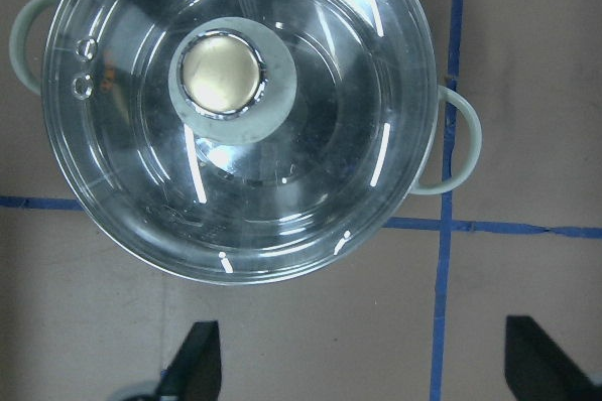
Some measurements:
<question>how far forward must the claw go to be level with the lid near <240, 88>
Answer in cm. No need to be exact.</question>
<answer>About 8 cm</answer>
<question>Lateral offset direction of the lid near <240, 88> relative to the TCP: left or right?</question>
<answer>Left</answer>
<question>Determine the vertical component, in the gripper camera image, of the lid near <240, 88>'s offset from the gripper's pointing line. Answer in cm. No need to be exact.</question>
<answer>8 cm up</answer>
